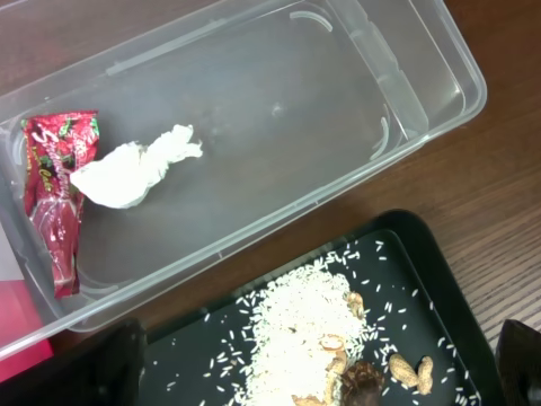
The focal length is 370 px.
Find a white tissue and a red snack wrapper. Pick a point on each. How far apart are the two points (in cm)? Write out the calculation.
White tissue: at (133, 170), depth ≈ 25.0 cm
Red snack wrapper: at (55, 185), depth ≈ 26.3 cm
Gap across the image ≈ 6.5 cm
Depth gap = 26.3 - 25.0 = 1.3 cm
Straight-line distance = √(gap across the image² + depth gap²) = √(6.5² + 1.3²) = 6.6 cm
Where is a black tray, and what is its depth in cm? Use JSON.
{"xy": [443, 299], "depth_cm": 27.6}
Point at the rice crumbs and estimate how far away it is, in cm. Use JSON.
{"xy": [296, 327], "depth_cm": 27.6}
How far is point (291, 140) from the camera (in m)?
0.30
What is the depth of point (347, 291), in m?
0.28
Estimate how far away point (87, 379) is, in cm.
7.2
